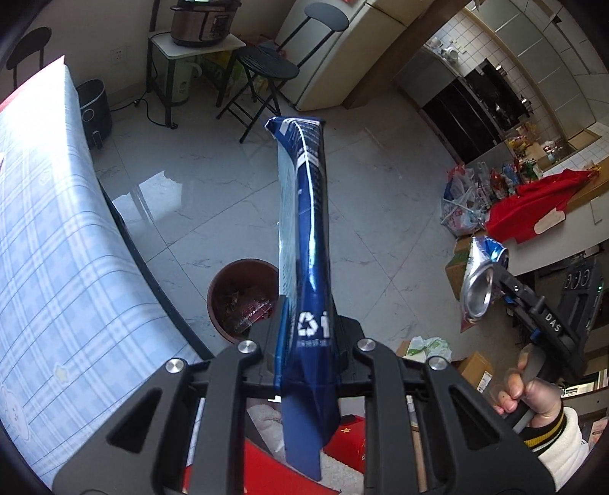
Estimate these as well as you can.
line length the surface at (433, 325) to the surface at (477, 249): 1456 mm
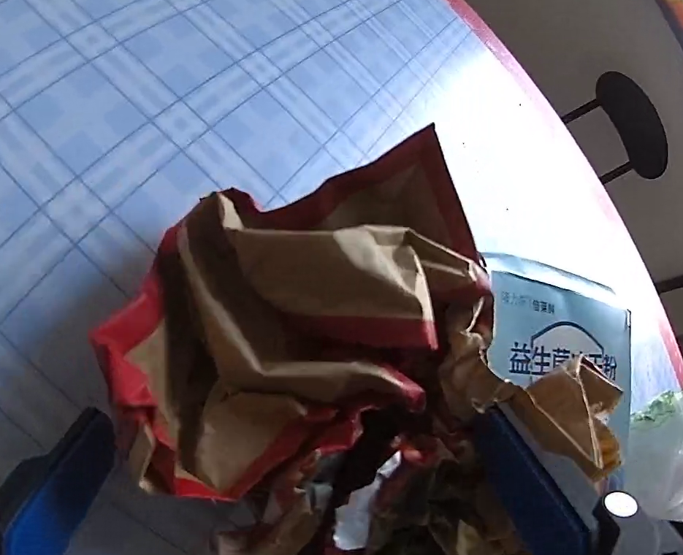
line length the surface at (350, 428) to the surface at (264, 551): 35 mm
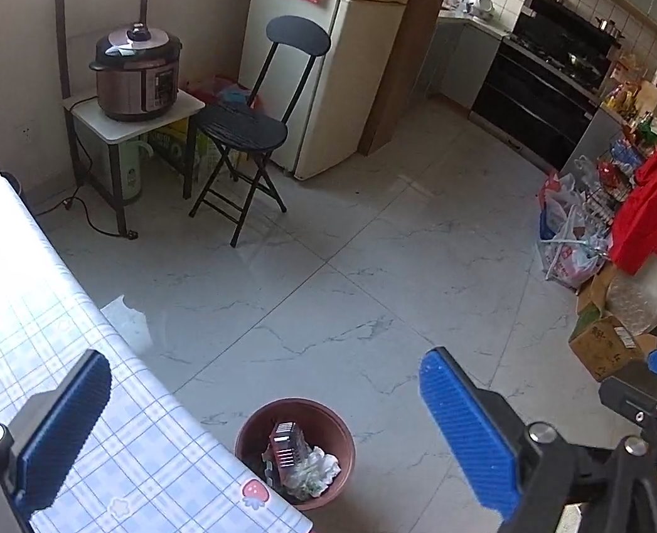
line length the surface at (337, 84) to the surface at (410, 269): 809 mm
